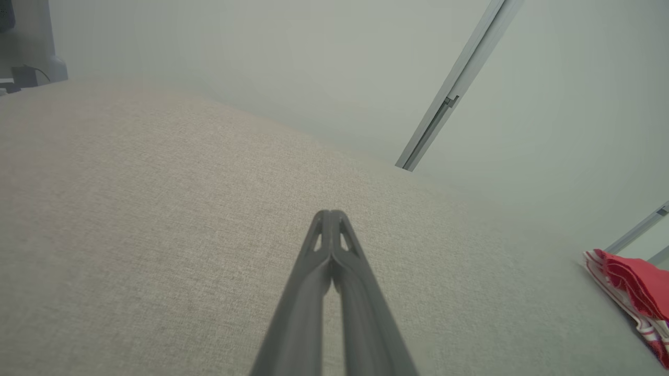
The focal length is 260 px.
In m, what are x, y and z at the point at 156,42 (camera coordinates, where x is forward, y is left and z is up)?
(0.623, 0.433, 0.342)

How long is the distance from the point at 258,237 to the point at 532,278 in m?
0.355

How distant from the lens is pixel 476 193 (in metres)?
0.900

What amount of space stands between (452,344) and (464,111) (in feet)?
2.301

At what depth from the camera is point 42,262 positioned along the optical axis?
152mm

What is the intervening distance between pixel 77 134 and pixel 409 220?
1.232 ft

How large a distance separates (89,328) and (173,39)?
2.269 feet

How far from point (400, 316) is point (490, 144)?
0.769m

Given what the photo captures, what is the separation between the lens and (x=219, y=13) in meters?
0.597

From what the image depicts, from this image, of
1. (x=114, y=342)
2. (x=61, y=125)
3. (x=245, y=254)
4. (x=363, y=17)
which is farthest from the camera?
(x=363, y=17)

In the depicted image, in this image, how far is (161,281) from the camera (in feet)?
0.573

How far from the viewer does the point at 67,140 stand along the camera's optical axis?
0.793 ft

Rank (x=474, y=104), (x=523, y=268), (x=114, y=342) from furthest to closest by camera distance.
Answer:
(x=474, y=104) > (x=523, y=268) > (x=114, y=342)

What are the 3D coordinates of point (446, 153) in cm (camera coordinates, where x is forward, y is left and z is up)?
(82.9, -36.1, 8.8)

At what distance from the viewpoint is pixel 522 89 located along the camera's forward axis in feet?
2.341

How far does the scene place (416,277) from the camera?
253 millimetres

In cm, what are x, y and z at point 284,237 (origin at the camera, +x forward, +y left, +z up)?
(23.6, 4.4, -5.1)

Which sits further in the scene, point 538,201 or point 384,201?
point 538,201

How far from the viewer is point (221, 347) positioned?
0.159 meters

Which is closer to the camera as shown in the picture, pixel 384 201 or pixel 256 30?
pixel 384 201

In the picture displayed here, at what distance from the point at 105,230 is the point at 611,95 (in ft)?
3.722

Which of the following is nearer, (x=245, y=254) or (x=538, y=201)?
(x=245, y=254)

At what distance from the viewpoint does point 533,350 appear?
239 mm
